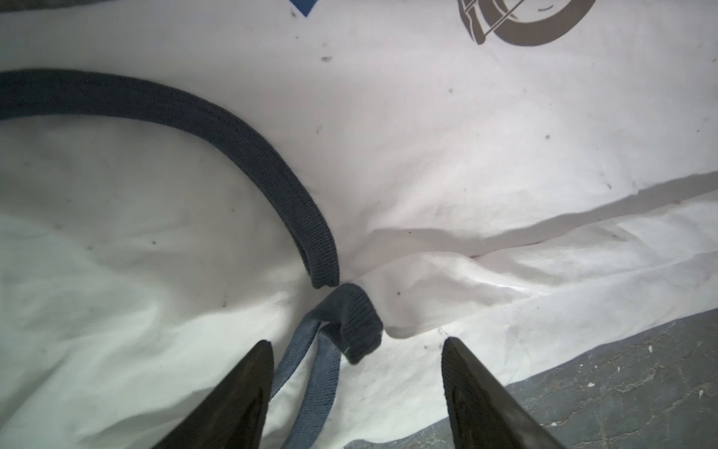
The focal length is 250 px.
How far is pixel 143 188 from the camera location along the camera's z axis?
123 mm

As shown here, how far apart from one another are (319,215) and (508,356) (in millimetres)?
154

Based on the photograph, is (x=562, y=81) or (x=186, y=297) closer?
(x=186, y=297)

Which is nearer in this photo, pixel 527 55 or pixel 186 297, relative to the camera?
pixel 186 297

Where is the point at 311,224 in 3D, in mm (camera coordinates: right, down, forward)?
(-25, 4, 131)

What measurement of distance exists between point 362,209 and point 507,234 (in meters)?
0.09

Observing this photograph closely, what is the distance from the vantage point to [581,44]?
0.16m

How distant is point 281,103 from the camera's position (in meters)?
0.13

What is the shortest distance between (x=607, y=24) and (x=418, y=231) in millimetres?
174

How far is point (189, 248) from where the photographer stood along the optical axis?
5.04 inches

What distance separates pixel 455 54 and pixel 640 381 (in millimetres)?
266

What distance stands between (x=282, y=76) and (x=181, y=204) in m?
0.08

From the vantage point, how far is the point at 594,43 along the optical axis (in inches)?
6.23

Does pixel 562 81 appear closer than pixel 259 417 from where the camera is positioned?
No

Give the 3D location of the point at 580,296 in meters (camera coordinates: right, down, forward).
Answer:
(0.154, 0.051, 0.173)

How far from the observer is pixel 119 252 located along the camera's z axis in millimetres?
123

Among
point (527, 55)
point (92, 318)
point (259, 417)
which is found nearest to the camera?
point (259, 417)

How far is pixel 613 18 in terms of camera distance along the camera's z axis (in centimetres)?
15.9

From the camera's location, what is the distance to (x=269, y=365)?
90 millimetres

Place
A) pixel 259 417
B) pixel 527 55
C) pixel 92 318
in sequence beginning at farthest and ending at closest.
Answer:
1. pixel 527 55
2. pixel 92 318
3. pixel 259 417

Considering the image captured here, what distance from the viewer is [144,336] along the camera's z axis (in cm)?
12.6

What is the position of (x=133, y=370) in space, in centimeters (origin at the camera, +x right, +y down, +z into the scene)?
(-11.3, 7.2, 12.6)

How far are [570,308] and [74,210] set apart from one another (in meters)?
0.29
